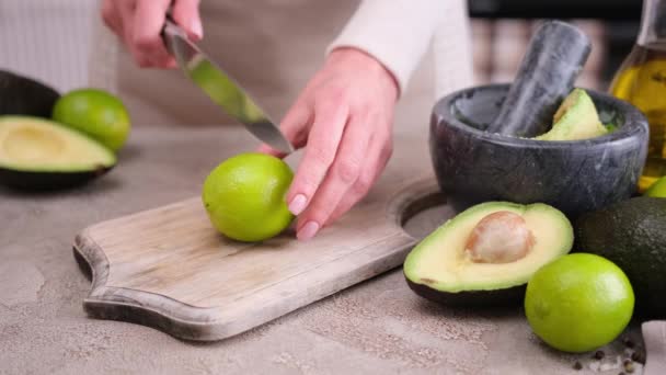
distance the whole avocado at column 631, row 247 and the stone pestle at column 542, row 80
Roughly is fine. roughly 6 inches
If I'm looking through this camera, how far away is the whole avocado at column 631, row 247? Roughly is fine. roughly 24 inches
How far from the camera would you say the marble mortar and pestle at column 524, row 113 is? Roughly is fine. roughly 28 inches
